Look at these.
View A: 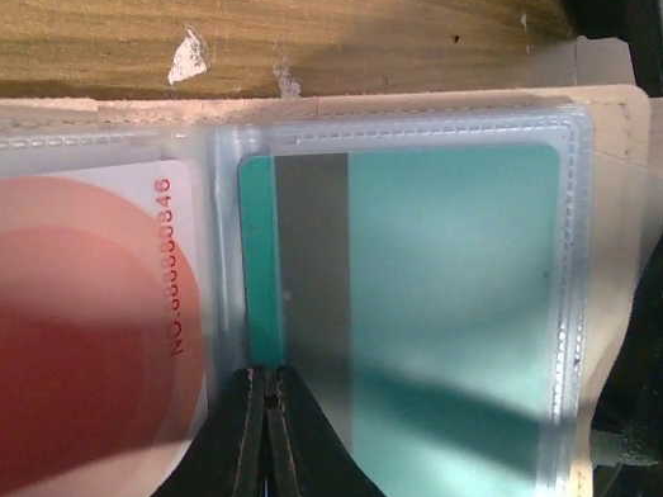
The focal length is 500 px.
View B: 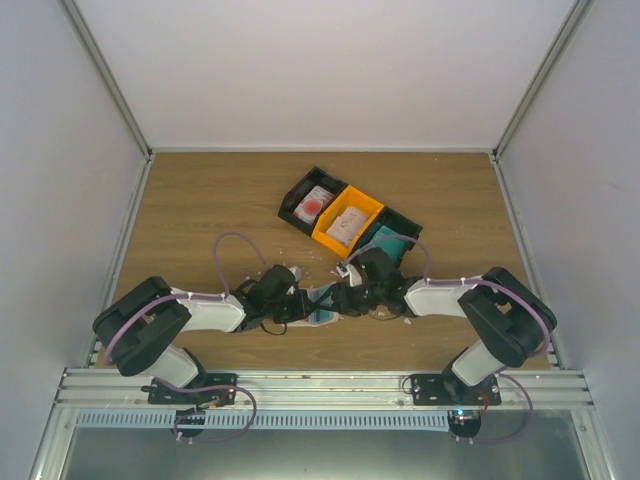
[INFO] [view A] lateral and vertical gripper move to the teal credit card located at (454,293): right by 3.4 cm and up by 2.2 cm
